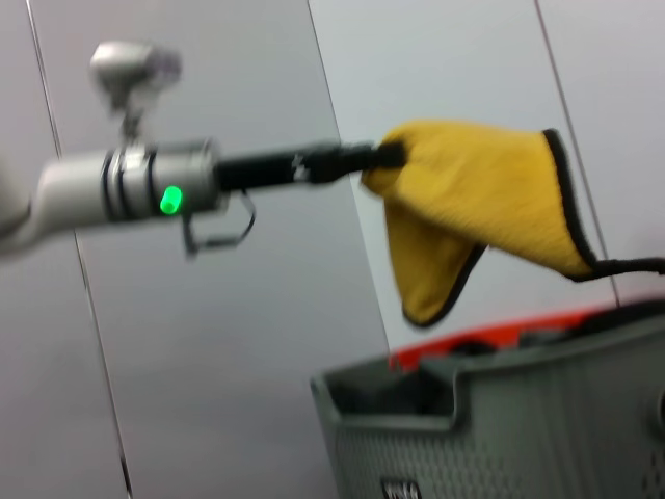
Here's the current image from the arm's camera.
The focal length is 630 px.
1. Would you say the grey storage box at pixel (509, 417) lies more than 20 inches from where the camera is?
No
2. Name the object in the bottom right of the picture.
A grey plastic basket
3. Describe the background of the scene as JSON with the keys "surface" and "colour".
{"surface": "panelled wall", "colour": "pale grey"}
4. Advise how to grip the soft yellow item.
Pinch a fold of fabric firmly
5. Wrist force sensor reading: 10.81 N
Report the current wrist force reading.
The wrist force sensor reads 10.81 N.
